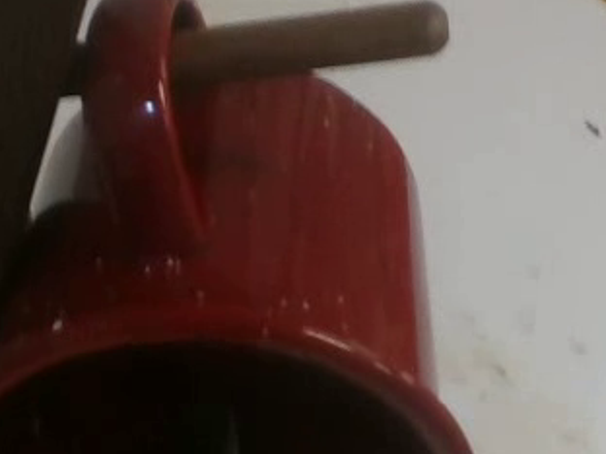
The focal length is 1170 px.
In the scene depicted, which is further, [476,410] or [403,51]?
[476,410]

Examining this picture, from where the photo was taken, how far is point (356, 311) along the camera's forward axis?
20.4 cm

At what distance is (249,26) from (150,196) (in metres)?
0.034

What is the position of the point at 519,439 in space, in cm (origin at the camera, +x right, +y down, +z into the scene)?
(6.8, 6.7, 37.3)

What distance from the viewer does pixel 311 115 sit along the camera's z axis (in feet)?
0.795

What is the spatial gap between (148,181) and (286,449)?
7.8cm

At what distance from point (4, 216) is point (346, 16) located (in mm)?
73

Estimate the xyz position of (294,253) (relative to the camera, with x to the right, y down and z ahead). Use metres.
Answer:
(-0.002, 0.005, 0.208)

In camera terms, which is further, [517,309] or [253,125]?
[517,309]

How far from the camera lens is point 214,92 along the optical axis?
0.772 feet

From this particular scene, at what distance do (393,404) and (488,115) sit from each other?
0.297m

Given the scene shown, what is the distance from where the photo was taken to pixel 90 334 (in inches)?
7.58

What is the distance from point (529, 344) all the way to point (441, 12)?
23.0 cm

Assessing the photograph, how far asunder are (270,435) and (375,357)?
0.059 metres

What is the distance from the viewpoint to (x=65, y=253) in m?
0.211

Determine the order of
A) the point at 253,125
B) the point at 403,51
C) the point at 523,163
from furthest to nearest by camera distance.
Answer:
the point at 523,163, the point at 253,125, the point at 403,51

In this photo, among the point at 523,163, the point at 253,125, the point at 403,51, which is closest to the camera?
the point at 403,51

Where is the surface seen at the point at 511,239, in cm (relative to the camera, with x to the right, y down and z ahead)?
(7.7, 0.5, 43.5)

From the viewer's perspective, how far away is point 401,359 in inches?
7.95

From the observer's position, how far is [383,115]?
45.7 centimetres

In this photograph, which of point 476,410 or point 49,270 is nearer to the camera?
point 49,270

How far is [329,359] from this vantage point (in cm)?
19.5

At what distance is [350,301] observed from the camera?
206 millimetres
